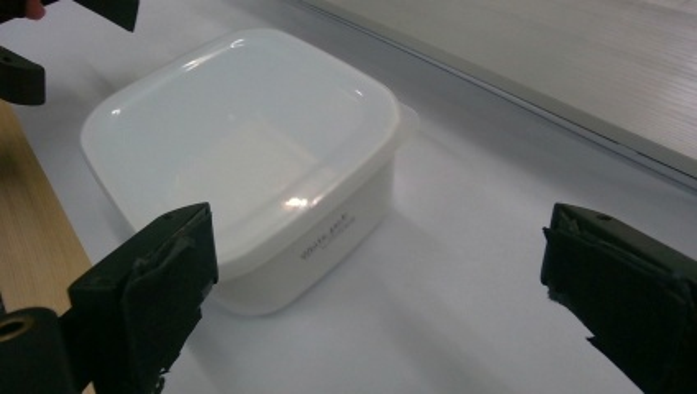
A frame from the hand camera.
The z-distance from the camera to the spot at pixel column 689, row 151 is 17.7 cm.
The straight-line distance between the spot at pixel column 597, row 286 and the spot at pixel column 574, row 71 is 19.8 cm.
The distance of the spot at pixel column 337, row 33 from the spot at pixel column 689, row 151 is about 24.7 cm.
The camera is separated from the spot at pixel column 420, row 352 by 15.2 cm.
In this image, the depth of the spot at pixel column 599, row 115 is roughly 19.8 cm.
